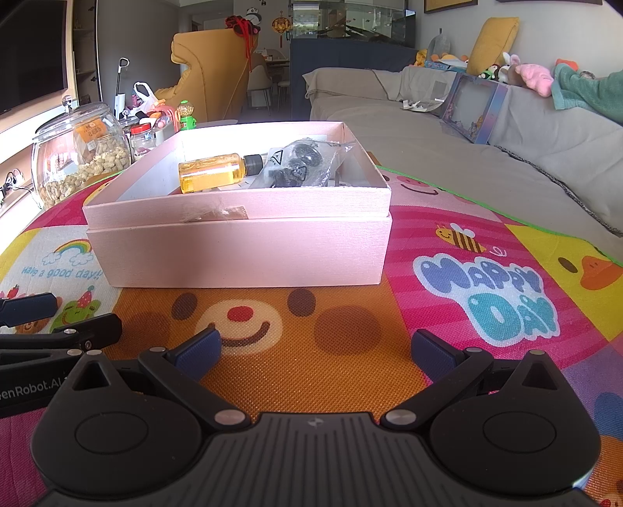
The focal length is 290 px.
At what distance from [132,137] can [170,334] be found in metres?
0.780

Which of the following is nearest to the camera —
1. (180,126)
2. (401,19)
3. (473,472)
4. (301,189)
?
(473,472)

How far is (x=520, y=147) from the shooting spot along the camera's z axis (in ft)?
2.561

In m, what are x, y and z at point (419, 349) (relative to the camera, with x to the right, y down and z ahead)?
(0.046, 0.038, 0.119)

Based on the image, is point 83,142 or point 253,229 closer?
point 253,229

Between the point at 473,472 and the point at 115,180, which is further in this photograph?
the point at 115,180

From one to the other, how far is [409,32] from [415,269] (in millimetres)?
2497

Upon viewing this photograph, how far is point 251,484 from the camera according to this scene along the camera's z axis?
0.120ft

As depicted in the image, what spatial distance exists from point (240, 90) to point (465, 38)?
162.7 centimetres

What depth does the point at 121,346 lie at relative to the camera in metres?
0.139

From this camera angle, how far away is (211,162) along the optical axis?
0.802 feet

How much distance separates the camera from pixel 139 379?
0.071 m

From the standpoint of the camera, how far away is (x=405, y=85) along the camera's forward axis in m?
1.603

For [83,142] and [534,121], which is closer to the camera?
[83,142]

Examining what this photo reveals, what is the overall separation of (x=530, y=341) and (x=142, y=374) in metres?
0.217

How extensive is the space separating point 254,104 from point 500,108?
342.5 cm

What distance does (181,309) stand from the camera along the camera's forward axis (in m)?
0.170

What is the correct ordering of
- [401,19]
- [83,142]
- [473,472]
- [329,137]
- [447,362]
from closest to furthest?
[473,472] → [447,362] → [329,137] → [83,142] → [401,19]

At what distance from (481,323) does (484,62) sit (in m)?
1.405

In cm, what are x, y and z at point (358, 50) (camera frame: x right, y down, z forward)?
(31.4, -156.8, 171.9)

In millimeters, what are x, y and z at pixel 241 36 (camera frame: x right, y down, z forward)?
(-495, -1491, 1434)

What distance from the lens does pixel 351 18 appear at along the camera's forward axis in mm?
1710

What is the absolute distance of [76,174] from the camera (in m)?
0.454
